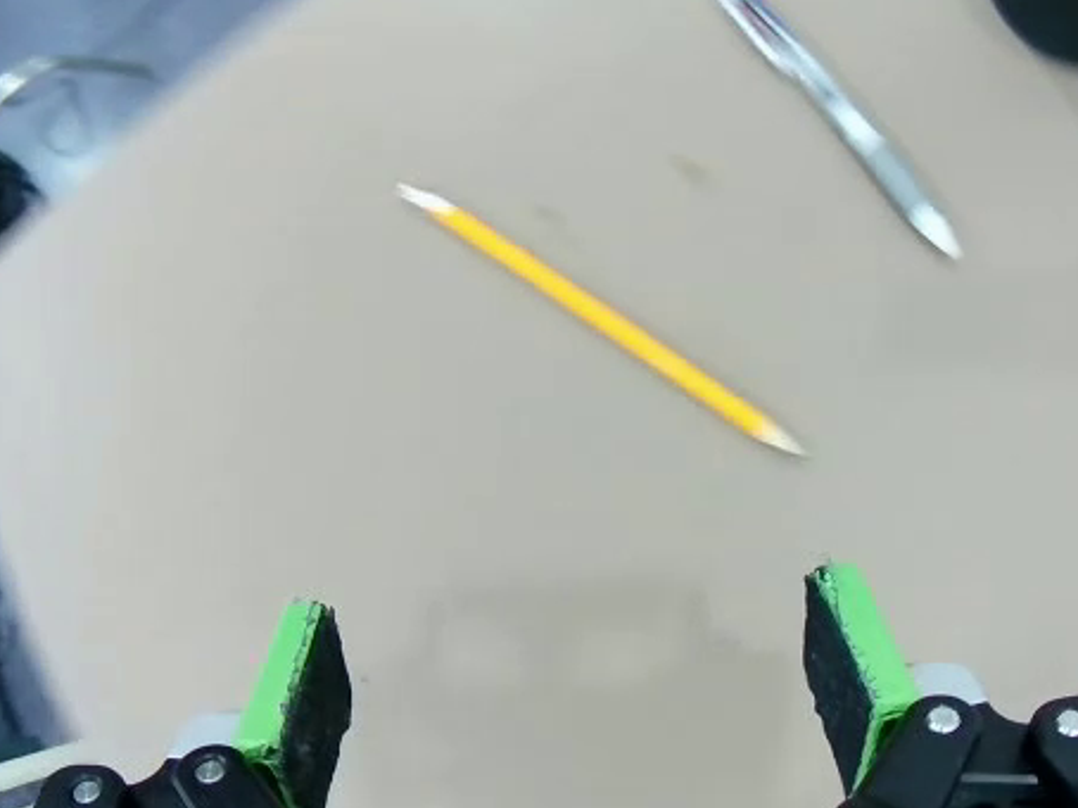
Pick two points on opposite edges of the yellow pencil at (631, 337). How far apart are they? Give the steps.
Actual span ≈ 18.6 cm
Edges: (409, 185), (803, 455)
Span in pixels = √((803 − 409)² + (455 − 185)²) = 478 px
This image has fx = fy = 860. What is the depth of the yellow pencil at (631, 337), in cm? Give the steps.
Depth = focal length × actual span ÷ span in pixels = 860 × 18.6 ÷ 478 = 33.5 cm
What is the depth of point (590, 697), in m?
0.297
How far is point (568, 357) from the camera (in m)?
0.320
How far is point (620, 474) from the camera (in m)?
0.309
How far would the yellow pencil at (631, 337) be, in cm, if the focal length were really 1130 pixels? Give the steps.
Depth = focal length × actual span ÷ span in pixels = 1130 × 18.6 ÷ 478 = 44.0 cm
